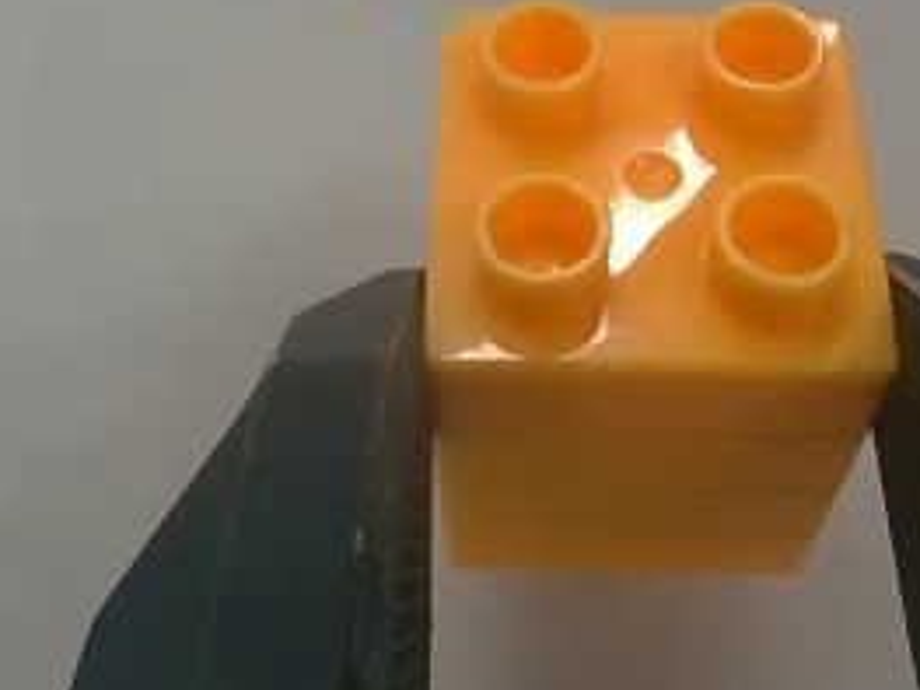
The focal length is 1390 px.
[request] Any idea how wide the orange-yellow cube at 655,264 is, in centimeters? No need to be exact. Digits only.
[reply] 3
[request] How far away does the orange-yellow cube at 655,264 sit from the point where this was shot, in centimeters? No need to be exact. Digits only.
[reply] 9
